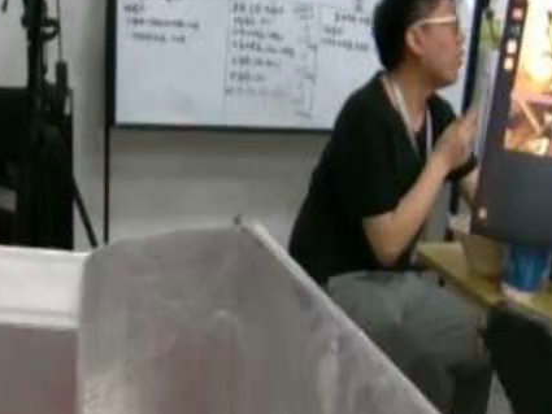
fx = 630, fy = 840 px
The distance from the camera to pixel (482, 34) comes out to 286 cm.
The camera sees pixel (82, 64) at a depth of 245 cm.
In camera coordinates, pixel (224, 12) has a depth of 247 cm.
